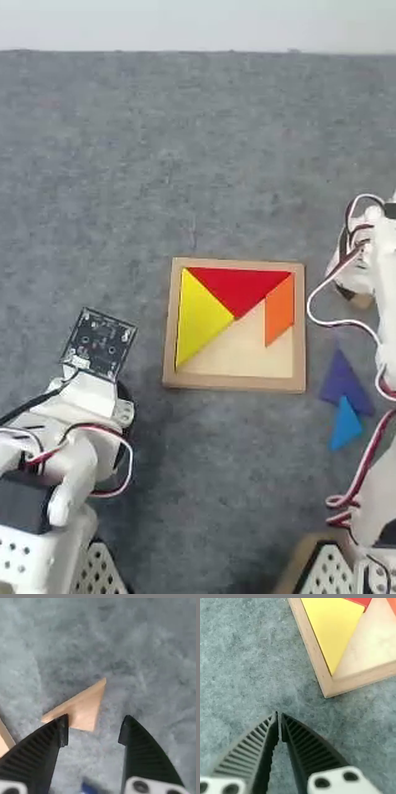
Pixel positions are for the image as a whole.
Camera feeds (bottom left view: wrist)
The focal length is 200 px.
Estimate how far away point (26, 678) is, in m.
0.120
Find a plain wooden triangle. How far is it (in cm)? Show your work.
Location: (79, 708)
Endpoints: (72, 697), (93, 731)
Size in the image = √((93 − 72)² + (731 − 697)²) = 40 px
Physical size ≈ 2.6 cm
Depth = focal length × physical size ÷ size in the image = 200 × 2.6 ÷ 40 = 13.0 cm
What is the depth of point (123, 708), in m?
0.120
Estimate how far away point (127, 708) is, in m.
0.120
